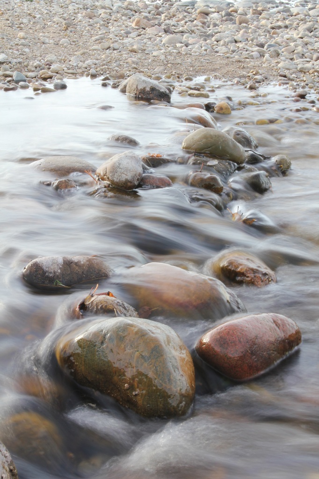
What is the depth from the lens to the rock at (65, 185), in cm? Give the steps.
Edges: (51, 186), (75, 182)
Physical size across the view ≈ 28.2 cm
Apparent size = √((75 - 51)² + (186 - 182)²) = 24 px
Focal length ≈ 450 px
Depth = focal length × physical size / apparent size = 450 × 28.2 / 24 = 528.8 cm
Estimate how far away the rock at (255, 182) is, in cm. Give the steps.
Edges: (243, 180), (270, 180)
Physical size across the view ≈ 34.6 cm
Apparent size = 270 - 243 = 27 px
Depth = focal length × physical size / apparent size = 450 × 34.6 / 27 = 576.7 cm
